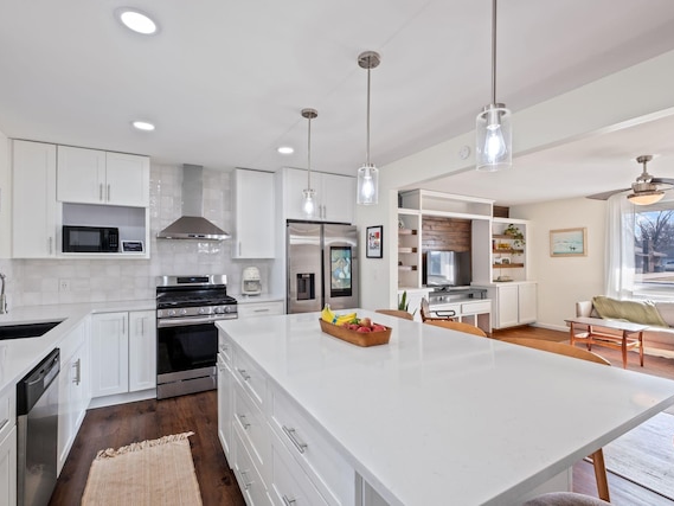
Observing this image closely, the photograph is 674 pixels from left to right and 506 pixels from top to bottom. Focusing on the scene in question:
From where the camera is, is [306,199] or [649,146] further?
[649,146]

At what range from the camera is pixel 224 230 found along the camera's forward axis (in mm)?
4221

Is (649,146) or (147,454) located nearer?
(147,454)

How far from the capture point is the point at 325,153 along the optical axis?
344 cm

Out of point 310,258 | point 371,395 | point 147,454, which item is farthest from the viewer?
point 310,258

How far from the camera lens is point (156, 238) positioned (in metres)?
3.81

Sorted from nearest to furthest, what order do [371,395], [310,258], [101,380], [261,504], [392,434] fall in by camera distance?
[392,434] → [371,395] → [261,504] → [101,380] → [310,258]

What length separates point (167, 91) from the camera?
216 cm

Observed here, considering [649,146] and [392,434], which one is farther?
[649,146]

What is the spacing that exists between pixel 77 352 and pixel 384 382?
2.41 m

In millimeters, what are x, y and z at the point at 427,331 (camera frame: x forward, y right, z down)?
(2020, 525, 455)

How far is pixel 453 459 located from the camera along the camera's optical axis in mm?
735

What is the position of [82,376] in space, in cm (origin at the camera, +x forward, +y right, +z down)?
(265, -195, 94)

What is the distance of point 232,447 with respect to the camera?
2.03 m

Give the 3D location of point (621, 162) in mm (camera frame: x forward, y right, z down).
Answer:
(3699, 3032, -961)

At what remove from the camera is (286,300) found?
3.87 m

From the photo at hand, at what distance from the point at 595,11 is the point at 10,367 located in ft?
9.43

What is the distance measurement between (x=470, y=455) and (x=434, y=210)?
521cm

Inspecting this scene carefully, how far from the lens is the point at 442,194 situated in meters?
5.33

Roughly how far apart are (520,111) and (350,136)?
130 centimetres

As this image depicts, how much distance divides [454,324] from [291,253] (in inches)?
82.2

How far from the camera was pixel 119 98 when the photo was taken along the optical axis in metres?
2.24

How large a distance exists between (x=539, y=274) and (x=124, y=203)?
22.8 ft
